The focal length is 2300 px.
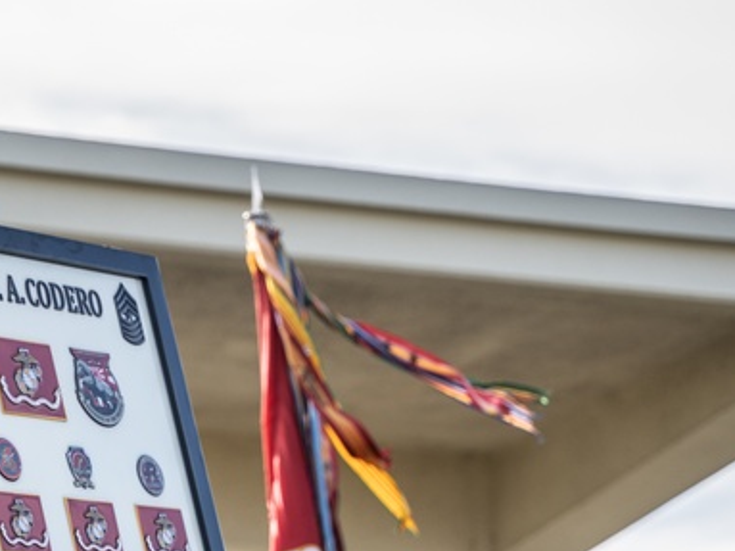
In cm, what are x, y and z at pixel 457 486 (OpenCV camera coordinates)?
(51, 119, 1299)

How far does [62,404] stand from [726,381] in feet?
23.6

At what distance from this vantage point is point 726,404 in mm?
11046

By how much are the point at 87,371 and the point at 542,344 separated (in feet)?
22.7

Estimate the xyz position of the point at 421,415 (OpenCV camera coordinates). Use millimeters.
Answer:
(285, 745, 12253)

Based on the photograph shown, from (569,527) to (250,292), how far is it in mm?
3035

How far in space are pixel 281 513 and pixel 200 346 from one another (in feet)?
11.9

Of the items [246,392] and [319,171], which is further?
[246,392]

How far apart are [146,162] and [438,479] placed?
4474 millimetres

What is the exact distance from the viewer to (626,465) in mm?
11805

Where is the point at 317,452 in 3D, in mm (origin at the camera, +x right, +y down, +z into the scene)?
(-164, 583, 7586)

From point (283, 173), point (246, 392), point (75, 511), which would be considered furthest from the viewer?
point (246, 392)

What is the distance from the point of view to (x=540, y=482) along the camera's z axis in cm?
1261

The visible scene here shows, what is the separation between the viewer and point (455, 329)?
425 inches

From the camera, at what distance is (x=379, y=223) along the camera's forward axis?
948cm

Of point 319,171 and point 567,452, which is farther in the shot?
point 567,452

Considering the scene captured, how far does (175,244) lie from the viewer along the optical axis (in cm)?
908

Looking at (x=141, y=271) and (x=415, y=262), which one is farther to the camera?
(x=415, y=262)

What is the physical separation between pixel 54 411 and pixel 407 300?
607 centimetres

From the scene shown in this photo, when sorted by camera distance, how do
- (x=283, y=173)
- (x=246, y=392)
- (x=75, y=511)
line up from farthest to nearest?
(x=246, y=392)
(x=283, y=173)
(x=75, y=511)

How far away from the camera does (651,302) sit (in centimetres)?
1000

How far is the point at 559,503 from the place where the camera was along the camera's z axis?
1235cm

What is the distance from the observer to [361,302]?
10326mm
